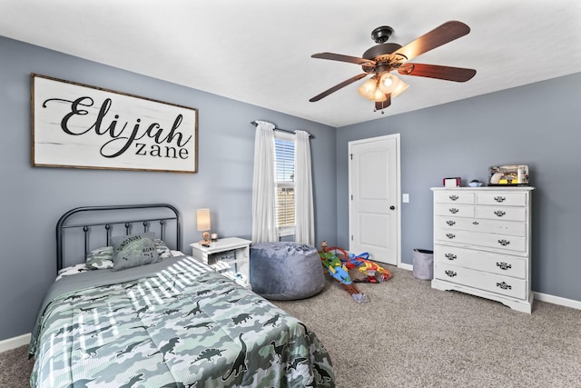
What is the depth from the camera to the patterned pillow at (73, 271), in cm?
221.8
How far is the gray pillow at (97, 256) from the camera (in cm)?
229.5
